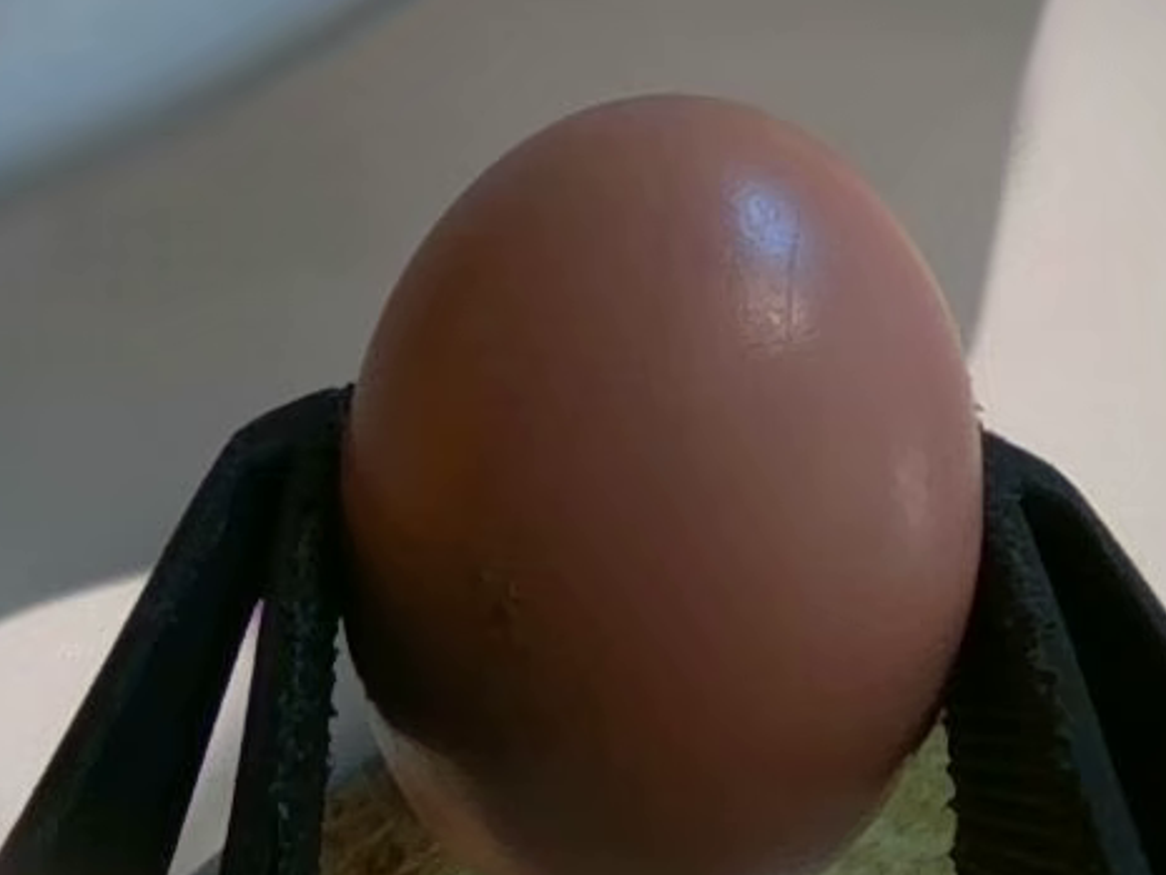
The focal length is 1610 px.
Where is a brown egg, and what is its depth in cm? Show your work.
Position in the image: (663, 424)
Edges: (344, 515), (979, 515)
Size in the image = 979 - 344 = 635 px
Real size ≈ 4.1 cm
Distance from the camera = focal length · real size / size in the image = 1610 · 4.1 / 635 = 10.4 cm
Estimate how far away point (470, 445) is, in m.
0.100
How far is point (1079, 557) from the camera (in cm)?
10.6
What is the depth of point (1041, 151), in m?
0.143
